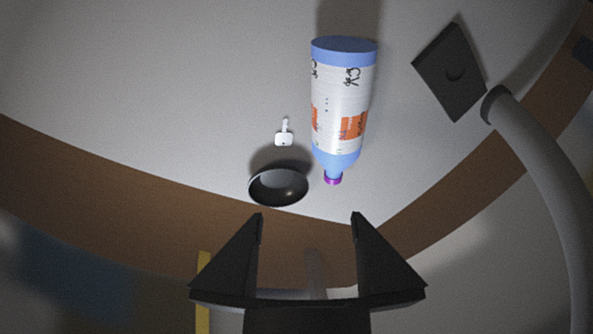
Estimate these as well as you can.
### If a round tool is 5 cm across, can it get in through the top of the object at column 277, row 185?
yes

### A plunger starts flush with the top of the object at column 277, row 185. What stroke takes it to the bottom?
3 cm

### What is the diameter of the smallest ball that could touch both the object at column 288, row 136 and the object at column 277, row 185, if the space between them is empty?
3 cm

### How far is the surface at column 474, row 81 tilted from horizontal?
0°

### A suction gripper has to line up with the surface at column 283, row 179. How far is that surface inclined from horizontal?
0°

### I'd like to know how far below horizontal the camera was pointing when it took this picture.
43°

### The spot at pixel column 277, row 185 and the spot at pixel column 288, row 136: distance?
11 cm

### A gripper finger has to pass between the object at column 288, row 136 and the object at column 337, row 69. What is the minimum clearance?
3 cm

